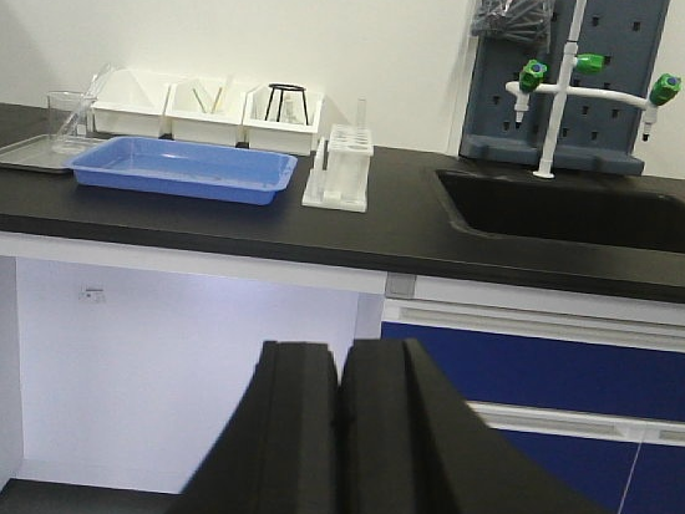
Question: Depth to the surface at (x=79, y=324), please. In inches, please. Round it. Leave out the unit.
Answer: 48

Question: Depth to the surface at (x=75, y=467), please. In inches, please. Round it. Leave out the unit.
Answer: 53

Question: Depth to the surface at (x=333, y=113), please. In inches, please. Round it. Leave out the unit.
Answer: 57

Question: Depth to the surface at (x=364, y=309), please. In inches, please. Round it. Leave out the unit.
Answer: 42

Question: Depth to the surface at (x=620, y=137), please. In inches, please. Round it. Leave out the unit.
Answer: 56

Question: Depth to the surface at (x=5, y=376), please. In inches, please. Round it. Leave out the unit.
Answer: 48

